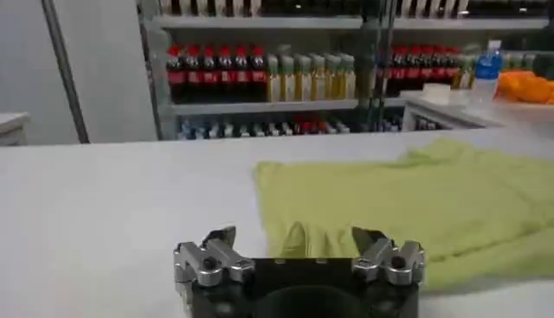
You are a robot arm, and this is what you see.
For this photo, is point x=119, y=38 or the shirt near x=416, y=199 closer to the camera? The shirt near x=416, y=199.
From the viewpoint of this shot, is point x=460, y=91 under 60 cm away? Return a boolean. False
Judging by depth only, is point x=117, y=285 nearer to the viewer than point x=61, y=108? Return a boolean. True
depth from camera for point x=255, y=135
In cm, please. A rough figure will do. 140 cm.
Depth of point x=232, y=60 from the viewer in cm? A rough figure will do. 126 cm.
